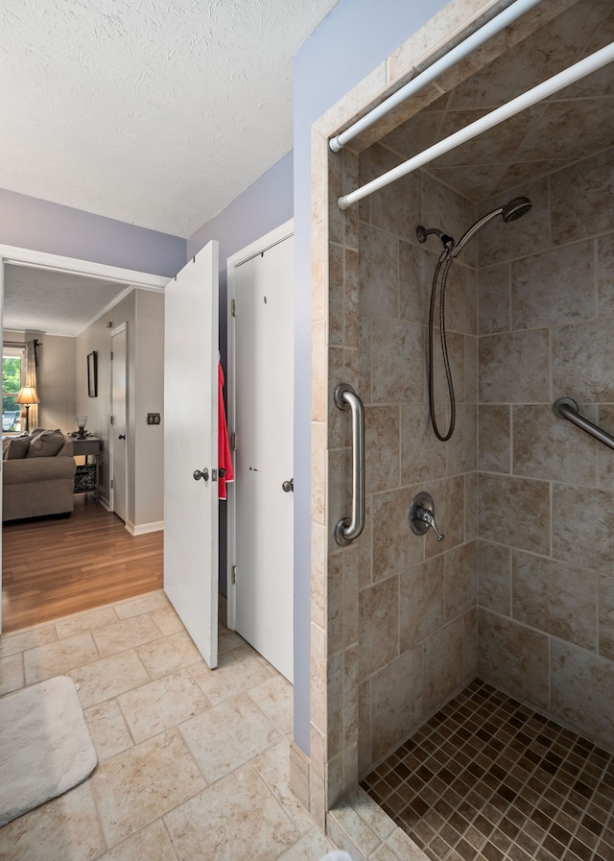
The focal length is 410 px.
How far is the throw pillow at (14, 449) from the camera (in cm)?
437.9
